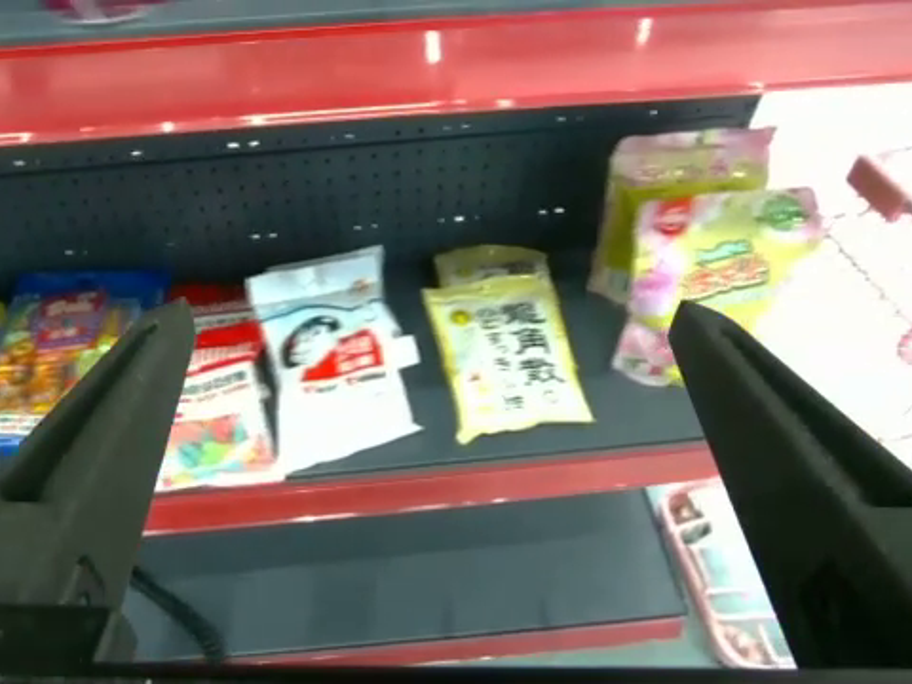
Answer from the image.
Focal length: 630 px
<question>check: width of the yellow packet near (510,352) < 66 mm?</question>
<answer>No.</answer>
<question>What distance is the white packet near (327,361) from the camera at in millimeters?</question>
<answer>629 mm.</answer>
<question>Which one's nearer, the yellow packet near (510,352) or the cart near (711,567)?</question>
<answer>The yellow packet.</answer>
